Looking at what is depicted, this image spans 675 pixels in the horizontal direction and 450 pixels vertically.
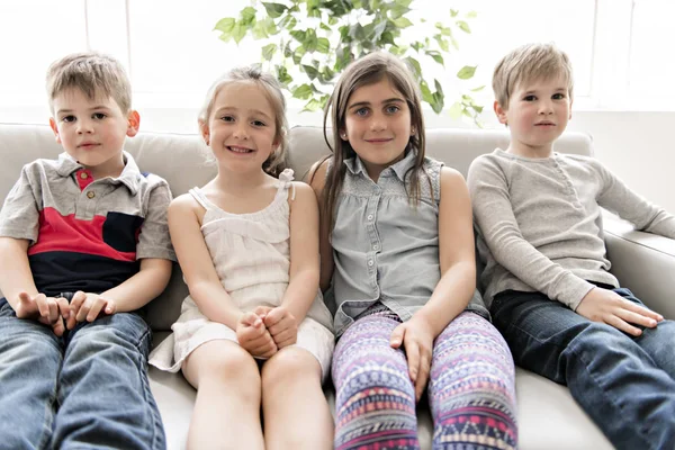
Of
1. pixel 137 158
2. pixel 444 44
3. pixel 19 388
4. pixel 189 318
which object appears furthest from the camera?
pixel 444 44

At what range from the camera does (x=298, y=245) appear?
1.38 meters

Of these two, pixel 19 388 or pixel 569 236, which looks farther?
pixel 569 236

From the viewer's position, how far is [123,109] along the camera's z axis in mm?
1447

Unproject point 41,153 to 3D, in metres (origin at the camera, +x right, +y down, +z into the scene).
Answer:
(-0.75, -0.18, 1.50)

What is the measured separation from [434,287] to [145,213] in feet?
2.30

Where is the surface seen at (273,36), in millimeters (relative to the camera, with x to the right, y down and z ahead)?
(-223, -661, 2090)

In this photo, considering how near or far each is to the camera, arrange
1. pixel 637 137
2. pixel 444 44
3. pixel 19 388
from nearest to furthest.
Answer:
pixel 19 388, pixel 444 44, pixel 637 137

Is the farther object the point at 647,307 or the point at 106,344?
the point at 647,307

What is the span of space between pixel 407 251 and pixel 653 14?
194 centimetres

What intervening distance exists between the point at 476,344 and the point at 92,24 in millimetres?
1933

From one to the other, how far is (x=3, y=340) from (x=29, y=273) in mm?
207

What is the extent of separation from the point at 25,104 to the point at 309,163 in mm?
1335

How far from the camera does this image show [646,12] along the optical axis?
257cm

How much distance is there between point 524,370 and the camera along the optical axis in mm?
1240

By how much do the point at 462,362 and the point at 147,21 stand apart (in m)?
1.96

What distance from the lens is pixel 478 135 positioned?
1.66 metres

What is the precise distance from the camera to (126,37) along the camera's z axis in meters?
2.30

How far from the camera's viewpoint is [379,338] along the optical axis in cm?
115

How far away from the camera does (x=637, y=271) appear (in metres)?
1.43

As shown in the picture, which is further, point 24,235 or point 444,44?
point 444,44

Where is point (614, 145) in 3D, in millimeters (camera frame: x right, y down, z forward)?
(1122, -321, 2410)

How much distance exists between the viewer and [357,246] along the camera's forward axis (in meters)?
1.40
